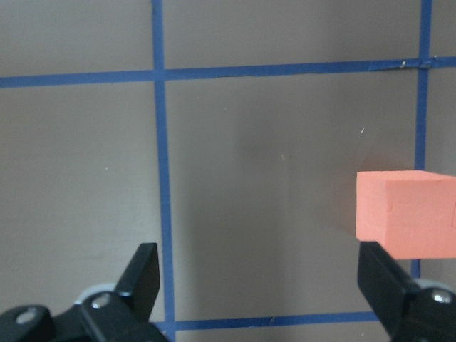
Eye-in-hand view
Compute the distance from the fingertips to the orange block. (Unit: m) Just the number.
0.158
